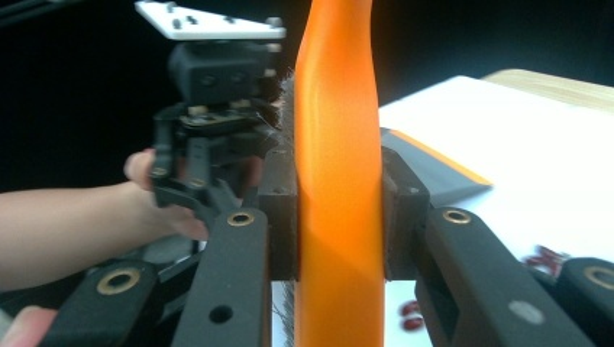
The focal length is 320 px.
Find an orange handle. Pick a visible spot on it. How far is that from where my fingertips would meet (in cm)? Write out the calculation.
Where the fingertips would meet: pixel (331, 197), depth ≈ 11.2 cm
Orange handle: pixel (336, 180), depth ≈ 8.2 cm
Ahead = object depth - fingertip depth = 8.2 - 11.2 = -3.0 cm
Right of the fingertips ≈ -0.1 cm
Down from the fingertips ≈ -0.7 cm
Straight-line distance = sqrt(ahead^2 + right^2 + down^2) = sqrt((-3.0)^2 + (-0.1)^2 + (-0.7)^2) = 3.1 cm
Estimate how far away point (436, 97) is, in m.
0.51
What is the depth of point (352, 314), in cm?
8.0
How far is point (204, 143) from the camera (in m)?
0.19
